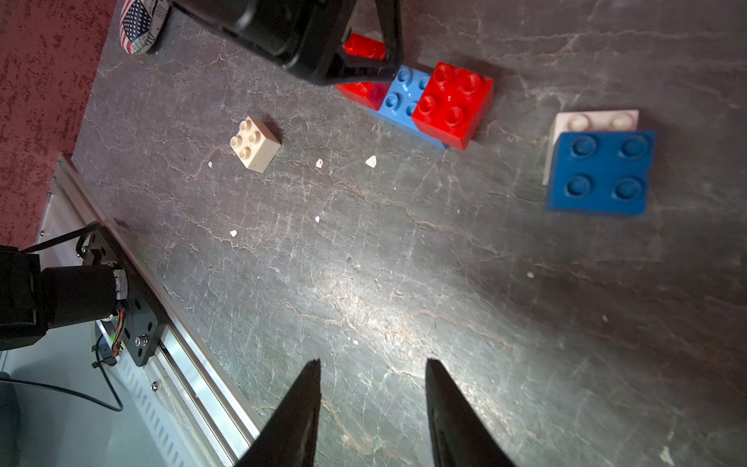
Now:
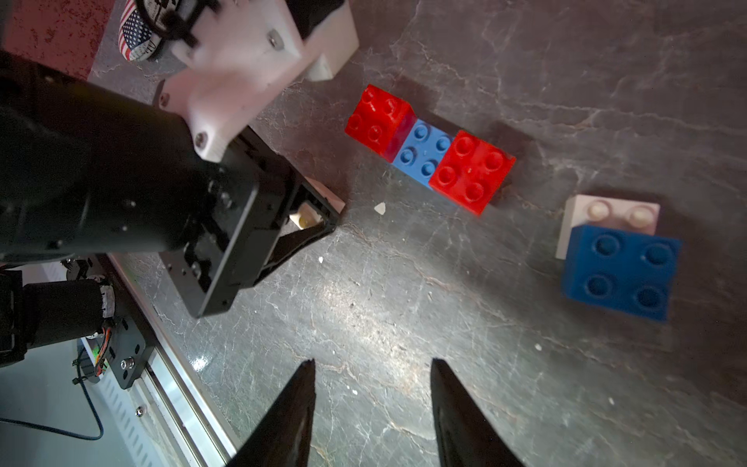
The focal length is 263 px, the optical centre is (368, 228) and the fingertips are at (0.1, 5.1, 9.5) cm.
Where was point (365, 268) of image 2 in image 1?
[360, 221]
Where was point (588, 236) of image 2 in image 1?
[565, 142]
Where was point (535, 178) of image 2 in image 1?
[519, 110]
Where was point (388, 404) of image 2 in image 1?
[388, 350]
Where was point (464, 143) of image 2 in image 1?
[442, 71]
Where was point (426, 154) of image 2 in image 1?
[410, 97]
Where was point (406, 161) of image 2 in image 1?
[391, 106]
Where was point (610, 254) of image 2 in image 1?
[587, 154]
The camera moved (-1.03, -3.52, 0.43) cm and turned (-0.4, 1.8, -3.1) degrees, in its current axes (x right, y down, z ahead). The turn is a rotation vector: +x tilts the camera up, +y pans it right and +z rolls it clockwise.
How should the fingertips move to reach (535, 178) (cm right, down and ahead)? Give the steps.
Same point in image 1: (519, 110)
Lens distortion: small, but non-square pixels can throw off triangulation
Depth ≈ 15.8 cm
Right of the camera ≈ 10.0 cm
Down from the camera ≈ -2.8 cm
From the fingertips = (right, down, depth) - fingertips = (10.0, -2.8, 15.8) - (0.1, 5.1, 9.5) = (9.9, -7.9, 6.3) cm
If I closed now, would that point be between the fingertips? no
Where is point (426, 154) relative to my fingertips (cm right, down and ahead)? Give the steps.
Same point in image 1: (410, 97)
Lens distortion: small
Without the rotation = (410, 97) rotated by (0.4, -1.8, 3.1) degrees = (409, 98)
Shift in y = 98 - 154 = -56 px
Pixels from centre = 98 - 228 = -130 px
Depth = (focal length × move down - pixels from centre × move ahead) / shift = (263 × (-3.52) - (-130) × 0.43) / (-56) = (-925.76 - (-55.9)) / (-56) = -869.86 / (-56) = 15.5 cm
Right of the camera ≈ 3.4 cm
Down from the camera ≈ -4.1 cm
From the fingertips = (right, down, depth) - fingertips = (3.4, -4.1, 15.5) - (0.1, 5.1, 9.5) = (3.3, -9.2, 6.0) cm
If I closed now, would that point be between the fingertips? no
